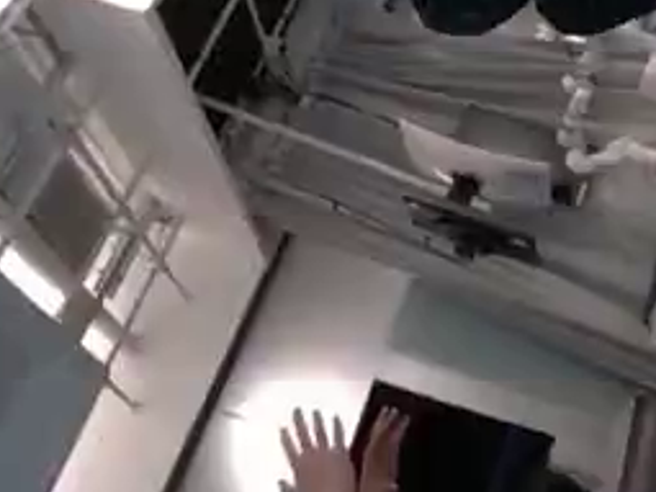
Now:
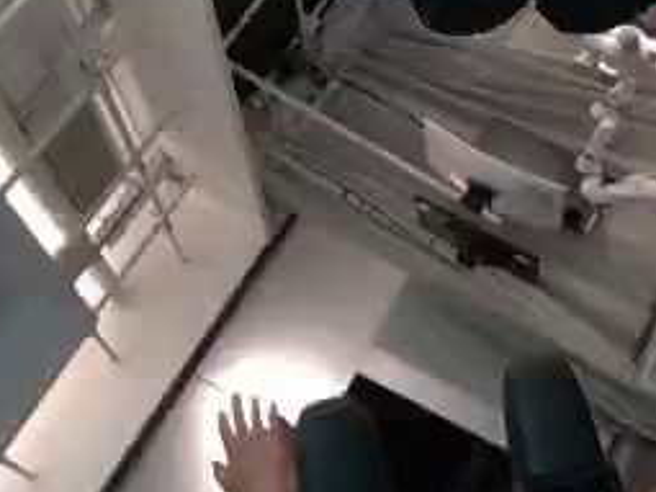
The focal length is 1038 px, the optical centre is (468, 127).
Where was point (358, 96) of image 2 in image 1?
[332, 107]
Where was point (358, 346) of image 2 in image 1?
[375, 353]
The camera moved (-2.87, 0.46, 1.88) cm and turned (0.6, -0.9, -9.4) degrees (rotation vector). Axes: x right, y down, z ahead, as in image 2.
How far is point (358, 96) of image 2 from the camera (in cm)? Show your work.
Match in image 1: (332, 107)
Lens distortion: small
Corrected for the turn = (332, 107) rotated by (-0.6, 0.9, 9.4) degrees = (353, 97)
Disparity in x = 353 − 358 = -5 px, too small to triangulate
Depth ≈ 527.1 cm
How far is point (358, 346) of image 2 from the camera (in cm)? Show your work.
Match in image 1: (375, 353)
Lens distortion: small
Corrected for the turn = (375, 353) rotated by (-0.6, 0.9, 9.4) degrees = (355, 347)
Disparity in x = 355 − 358 = -3 px, too small to triangulate
Depth ≈ 468.0 cm
